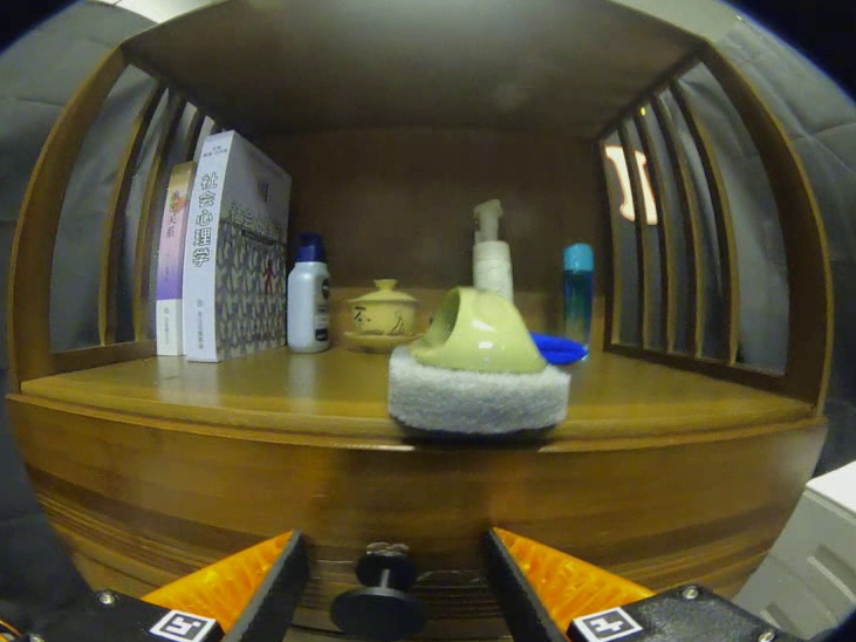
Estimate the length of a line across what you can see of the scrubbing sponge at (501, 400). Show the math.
Real size ~ 7.1 cm
Opposite edges: (389, 384), (565, 409)
Apparent size = sqrt((565 - 389)**2 + (409 - 384)**2) = 178 px
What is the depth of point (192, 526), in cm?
15.5
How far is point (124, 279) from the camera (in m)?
0.279
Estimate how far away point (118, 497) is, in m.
0.157
